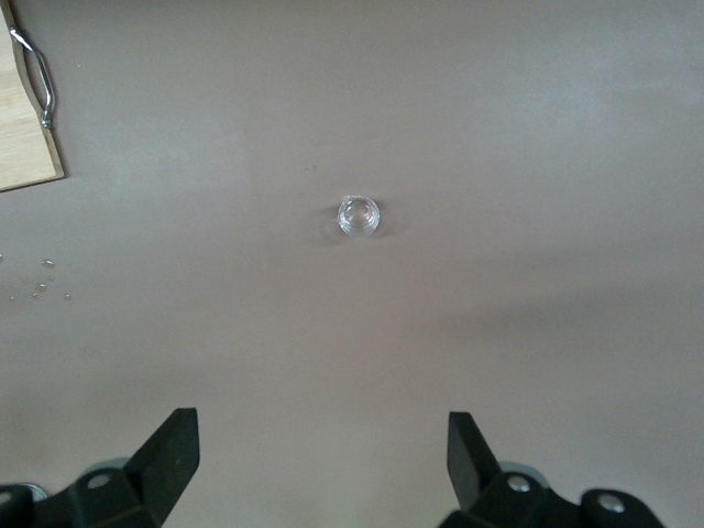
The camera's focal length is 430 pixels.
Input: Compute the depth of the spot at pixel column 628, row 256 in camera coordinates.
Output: 0.562 meters.
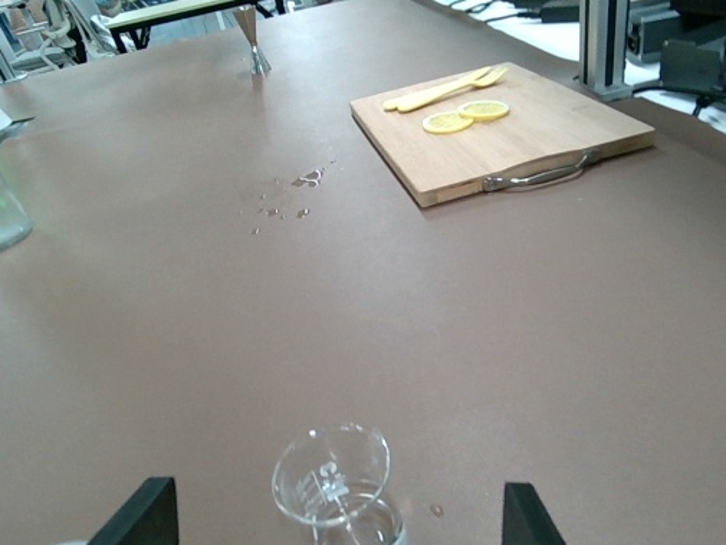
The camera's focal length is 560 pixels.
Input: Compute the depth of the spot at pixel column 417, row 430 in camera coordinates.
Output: 0.299 meters.
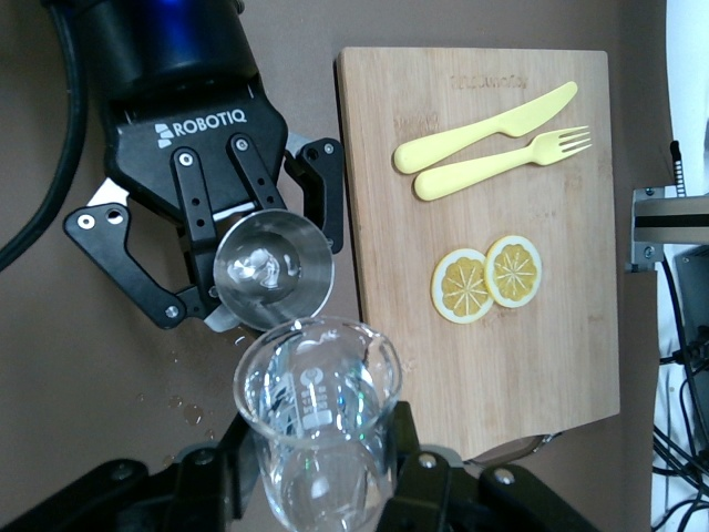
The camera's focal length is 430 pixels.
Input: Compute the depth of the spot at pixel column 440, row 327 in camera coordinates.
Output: 0.336 meters.
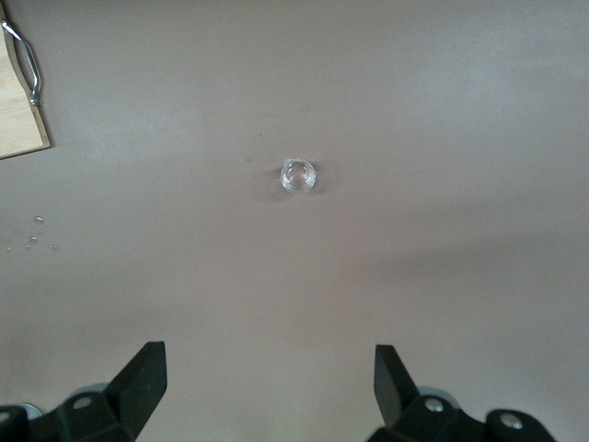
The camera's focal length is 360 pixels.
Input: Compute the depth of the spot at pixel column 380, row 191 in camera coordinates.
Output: 0.555 meters.
